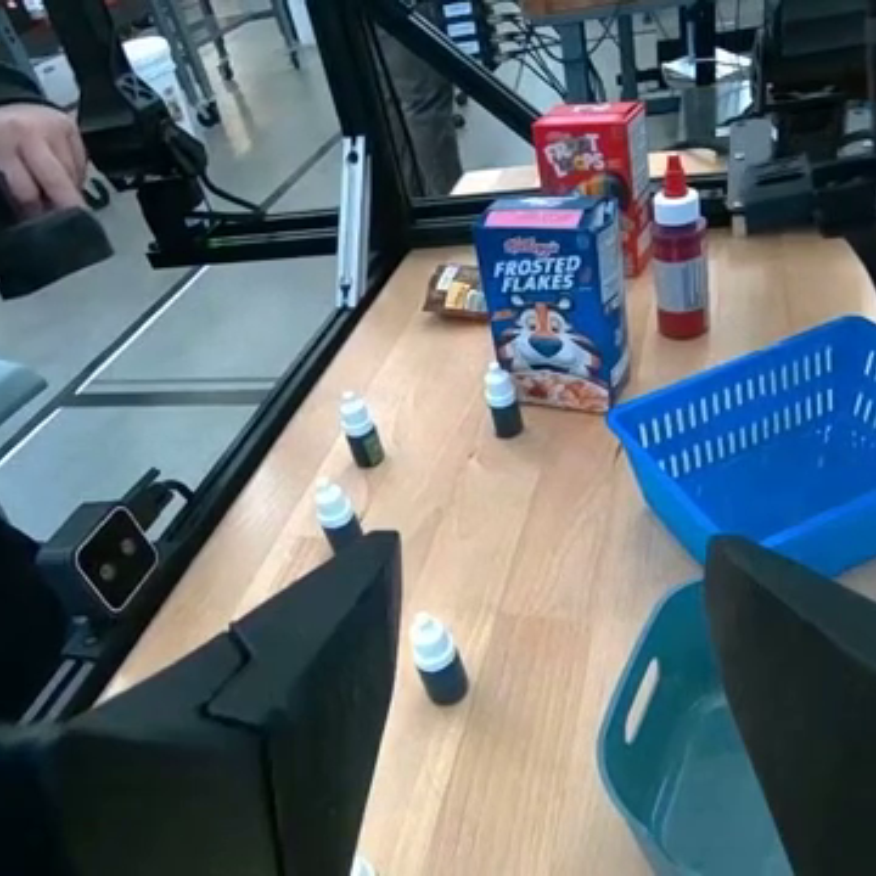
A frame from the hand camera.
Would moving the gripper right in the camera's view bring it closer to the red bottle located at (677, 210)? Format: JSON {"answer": "yes"}
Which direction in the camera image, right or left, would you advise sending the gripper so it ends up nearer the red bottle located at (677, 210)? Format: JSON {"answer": "right"}
